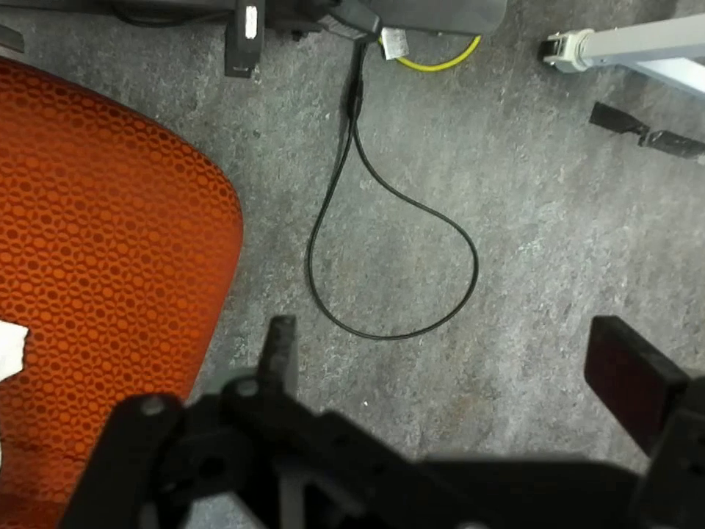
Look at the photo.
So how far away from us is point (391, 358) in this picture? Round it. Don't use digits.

one hundred thirty-six centimetres

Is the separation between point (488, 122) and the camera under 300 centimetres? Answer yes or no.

yes

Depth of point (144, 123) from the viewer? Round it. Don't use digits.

sixty-seven centimetres

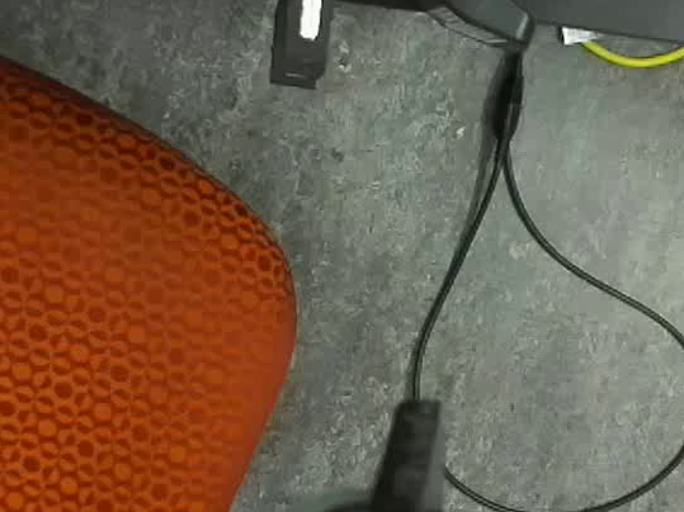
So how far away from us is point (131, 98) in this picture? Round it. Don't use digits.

one hundred sixteen centimetres

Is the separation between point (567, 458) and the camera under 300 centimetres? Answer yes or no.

yes

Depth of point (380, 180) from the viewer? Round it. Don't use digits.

one hundred nineteen centimetres

